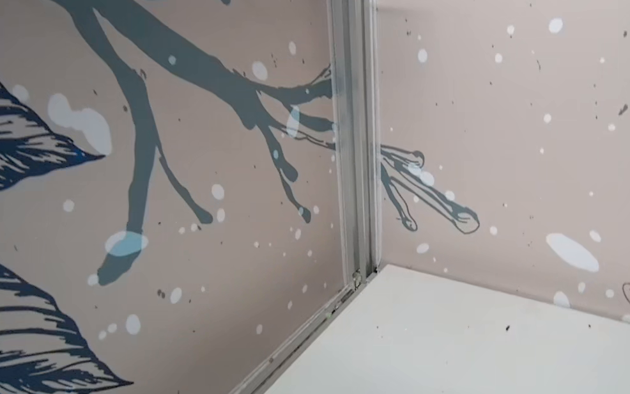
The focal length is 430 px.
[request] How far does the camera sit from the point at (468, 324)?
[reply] The camera is 16.8 inches from the point at (468, 324).
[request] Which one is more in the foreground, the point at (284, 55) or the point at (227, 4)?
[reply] The point at (227, 4) is closer to the camera.
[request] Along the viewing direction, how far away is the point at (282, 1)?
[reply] Maybe 17.5 inches.
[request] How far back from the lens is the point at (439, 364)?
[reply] Roughly 15.0 inches from the viewpoint.
